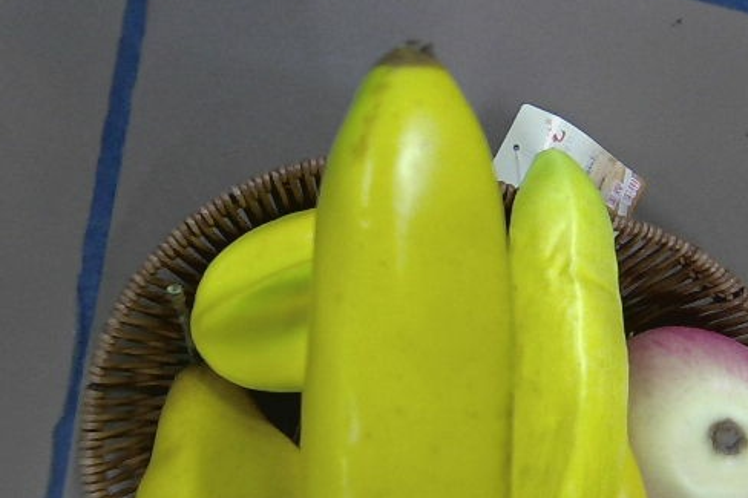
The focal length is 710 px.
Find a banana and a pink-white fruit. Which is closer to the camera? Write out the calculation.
Banana: pixel (405, 400), depth ≈ 11.6 cm
Pink-white fruit: pixel (715, 417), depth ≈ 26.6 cm
Depths: 11.6 < 26.6
Closer: banana
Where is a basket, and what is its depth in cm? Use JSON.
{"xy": [675, 285], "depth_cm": 31.1}
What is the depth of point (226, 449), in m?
0.26
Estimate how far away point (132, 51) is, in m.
0.31
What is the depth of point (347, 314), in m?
0.12
